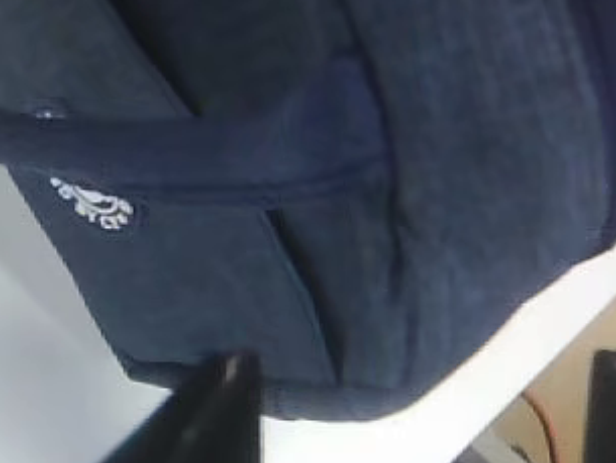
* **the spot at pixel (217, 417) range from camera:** 10 cm
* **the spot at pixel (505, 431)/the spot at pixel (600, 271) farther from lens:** the spot at pixel (505, 431)
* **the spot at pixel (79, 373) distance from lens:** 31 cm
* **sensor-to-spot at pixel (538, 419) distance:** 126 cm
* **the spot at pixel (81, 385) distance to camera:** 32 cm
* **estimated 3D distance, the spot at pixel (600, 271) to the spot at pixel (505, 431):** 90 cm
